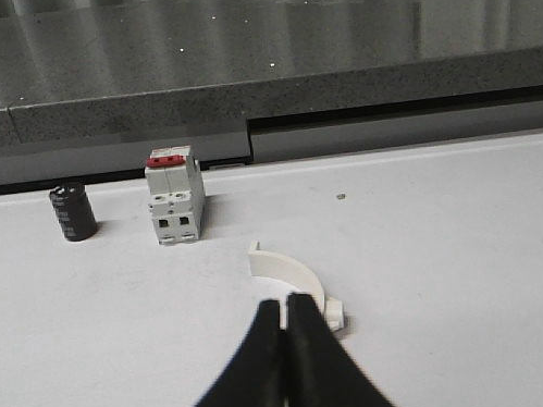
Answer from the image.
the camera and the spot at (518, 347) less than 10cm apart?
(A) Yes
(B) No
B
Is the spot at (371, 286) out past 70cm from the camera?
(A) No
(B) Yes
A
Work out how far the spot at (125, 105) is from the camera's viewpoint.
(A) 53.4cm
(B) 112.4cm
(C) 498.2cm
(D) 236.6cm
A
From where the camera is, is the spot at (234, 331) the more distant one compared to the spot at (301, 318)?
(A) Yes
(B) No
A
Checking: how far is the spot at (189, 360) from my camera right now?
(A) 70.4cm
(B) 34.8cm
(C) 17.2cm
(D) 8.5cm
B
Depth reading at the spot at (470, 313)?
(A) 35.1cm
(B) 18.2cm
A
